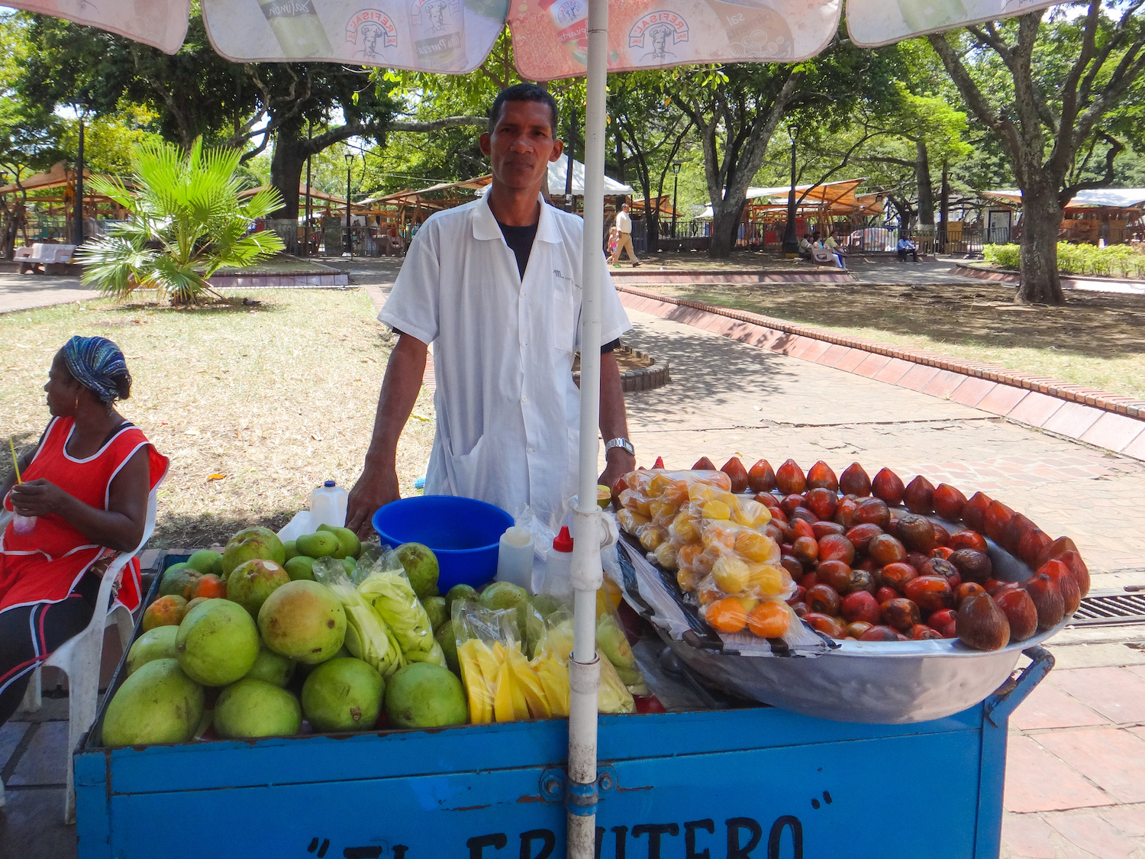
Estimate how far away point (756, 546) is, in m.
1.685
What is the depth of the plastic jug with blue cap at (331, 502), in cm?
247.1
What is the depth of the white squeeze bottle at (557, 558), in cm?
197.4
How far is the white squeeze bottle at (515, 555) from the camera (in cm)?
202.0
